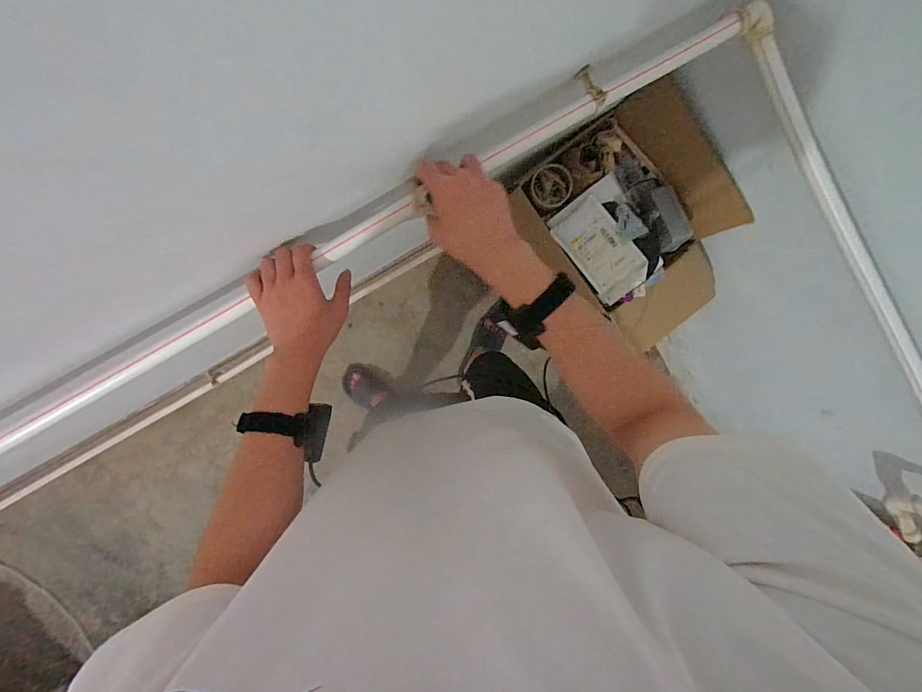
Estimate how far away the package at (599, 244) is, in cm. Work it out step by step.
Edge pixels: (573, 211), (635, 290)
Physical size ≈ 21.4 cm
Size in the image = √((635 - 573)² + (290 - 211)²) = 100 px
Focal length ≈ 400 px
Depth = focal length · physical size / size in the image = 400 · 21.4 / 100 = 85.6 cm
